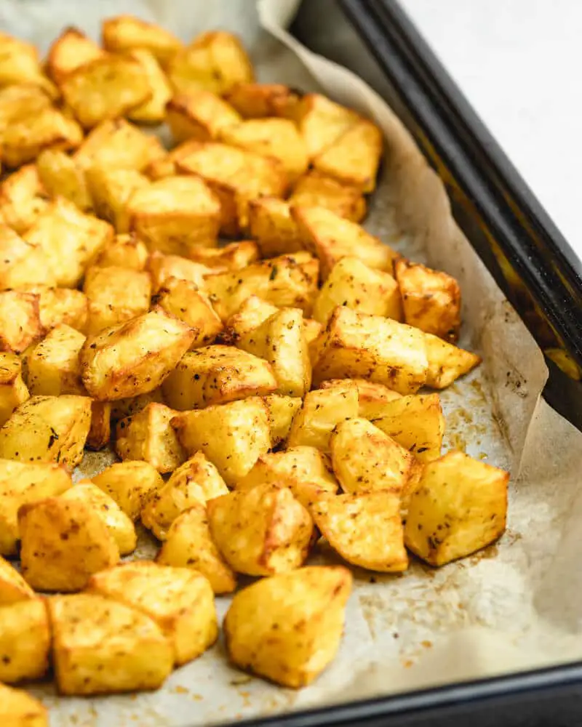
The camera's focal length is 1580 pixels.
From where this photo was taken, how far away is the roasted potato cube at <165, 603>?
~358 mm
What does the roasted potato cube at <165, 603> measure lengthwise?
~30 mm
